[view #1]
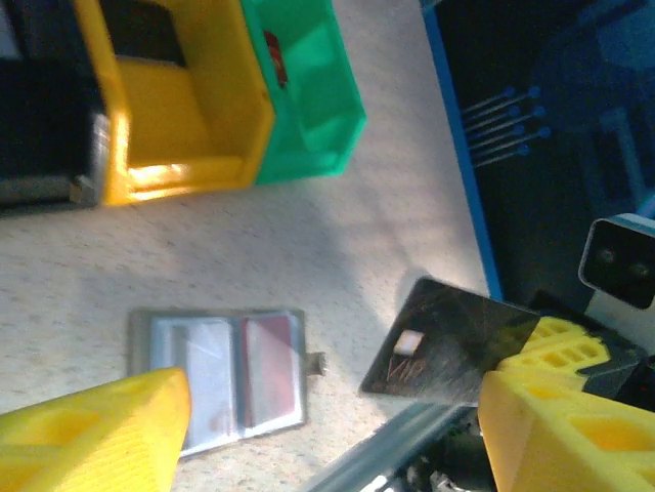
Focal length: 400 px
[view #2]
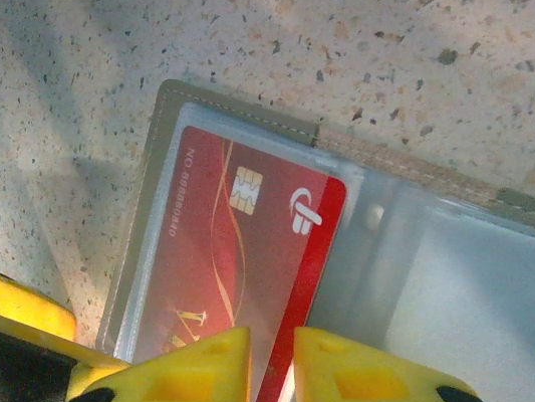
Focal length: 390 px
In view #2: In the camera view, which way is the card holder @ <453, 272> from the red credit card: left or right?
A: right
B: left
A
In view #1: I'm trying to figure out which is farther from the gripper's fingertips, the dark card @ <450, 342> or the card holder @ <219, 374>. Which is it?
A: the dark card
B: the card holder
B
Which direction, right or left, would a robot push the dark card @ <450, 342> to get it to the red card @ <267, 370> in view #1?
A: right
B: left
B
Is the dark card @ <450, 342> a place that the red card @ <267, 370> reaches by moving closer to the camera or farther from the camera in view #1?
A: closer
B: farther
A
